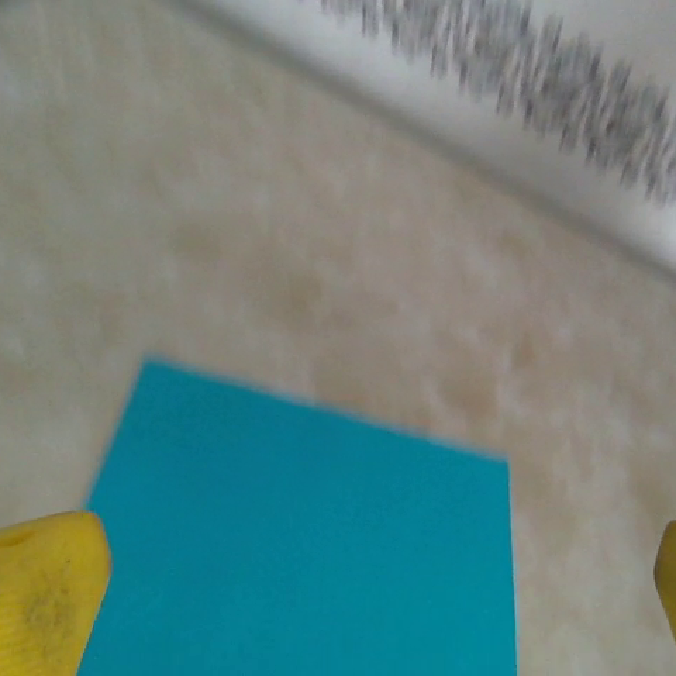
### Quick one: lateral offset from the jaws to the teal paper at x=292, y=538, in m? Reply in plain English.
The TCP must translate sideways to align with the teal paper, by 0.039 m to the left.

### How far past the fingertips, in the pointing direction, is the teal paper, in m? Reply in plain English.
The gripper's remaining advance to be level with the teal paper is 0.108 m.

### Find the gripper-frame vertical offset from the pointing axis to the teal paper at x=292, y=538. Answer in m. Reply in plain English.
The TCP, moving up or down in the gripper frame to center on the teal paper at x=292, y=538, needs to go 0.109 m down.

